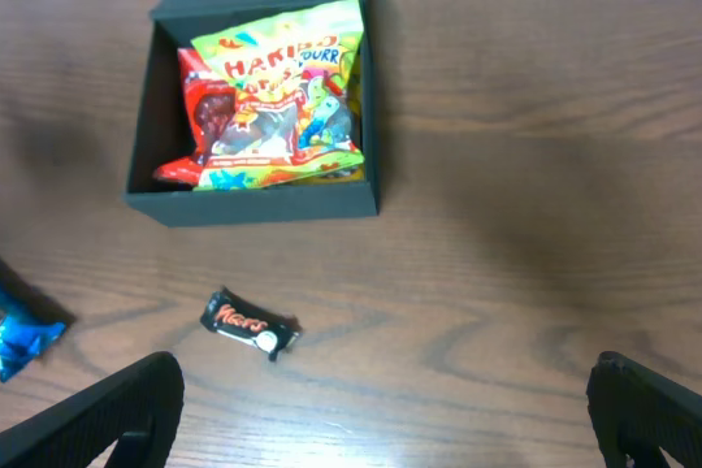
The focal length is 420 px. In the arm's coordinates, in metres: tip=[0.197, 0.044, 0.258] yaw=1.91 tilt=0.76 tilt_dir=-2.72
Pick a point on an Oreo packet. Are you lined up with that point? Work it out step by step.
Oreo packet: at (12, 338)
Going straight down, the gripper lands at: (407, 381)
Offset right in the picture ≈ -0.324 m
Offset up in the picture ≈ 0.027 m
Picture right, in the arm's axes = (cos(yaw), sin(yaw)) = (cos(1.91), sin(1.91)) = (-0.333, 0.943)
Picture up, in the arm's axes = (-sin(yaw), cos(yaw)) = (-0.943, -0.333)
Move = offset right * picture right + offset up * picture up = -0.324 * (-0.333, 0.943) + 0.027 * (-0.943, -0.333) = (0.082, -0.315) m
New position = tip + move = (0.197, 0.044) + (0.082, -0.315) = (0.279, -0.271) m
Distance to move = sqrt(0.082^2 + (-0.315)^2) = 0.325 m
Lined up (within 0.02 m)? 0.325 >= 0.02, so no
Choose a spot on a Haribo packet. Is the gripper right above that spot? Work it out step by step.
Haribo packet: at (284, 57)
Going straight down, the gripper lands at: (407, 381)
Offset right in the picture ≈ -0.098 m
Offset up in the picture ≈ 0.253 m
Picture right, in the arm's axes = (cos(yaw), sin(yaw)) = (cos(1.91), sin(1.91)) = (-0.333, 0.943)
Picture up, in the arm's axes = (-sin(yaw), cos(yaw)) = (-0.943, -0.333)
Move = offset right * picture right + offset up * picture up = -0.098 * (-0.333, 0.943) + 0.253 * (-0.943, -0.333) = (-0.206, -0.177) m
New position = tip + move = (0.197, 0.044) + (-0.206, -0.177) = (-0.009, -0.133) m
Distance to move = sqrt((-0.206)^2 + (-0.177)^2) = 0.272 m
Lined up (within 0.02 m)? 0.272 >= 0.02, so no
